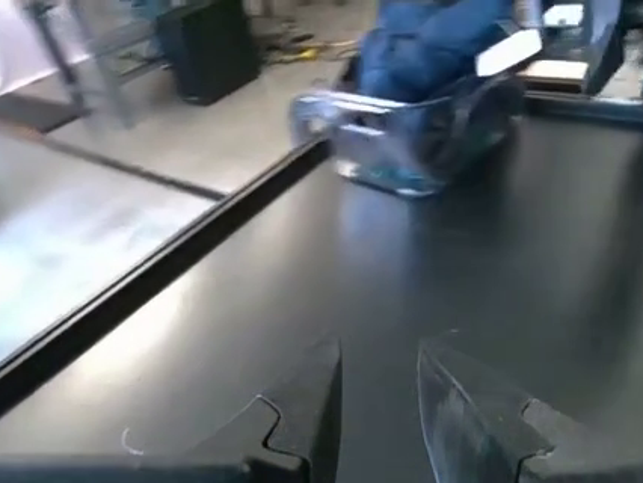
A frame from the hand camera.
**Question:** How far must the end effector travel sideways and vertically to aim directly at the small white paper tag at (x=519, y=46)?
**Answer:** right: 15.7 centimeters; up: 10.3 centimeters

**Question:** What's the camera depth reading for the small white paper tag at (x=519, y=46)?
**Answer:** 45.7 centimeters

